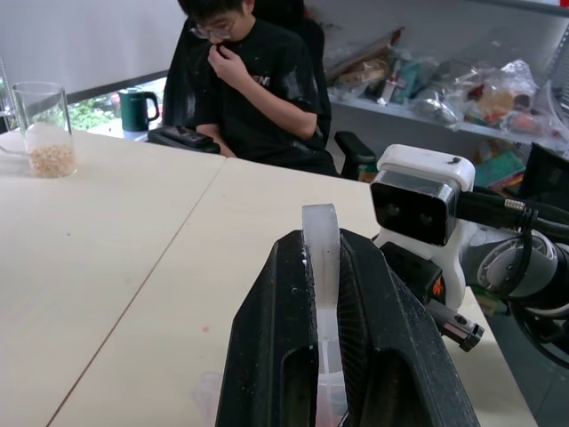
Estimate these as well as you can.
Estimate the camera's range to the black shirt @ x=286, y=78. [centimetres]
98 centimetres
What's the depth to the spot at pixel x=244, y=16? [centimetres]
93 centimetres
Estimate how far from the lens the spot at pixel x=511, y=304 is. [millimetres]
299 millimetres
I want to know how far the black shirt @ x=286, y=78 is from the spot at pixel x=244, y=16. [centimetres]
20 centimetres
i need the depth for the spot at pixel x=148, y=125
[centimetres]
151 centimetres
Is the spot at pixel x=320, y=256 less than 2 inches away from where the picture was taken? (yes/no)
no
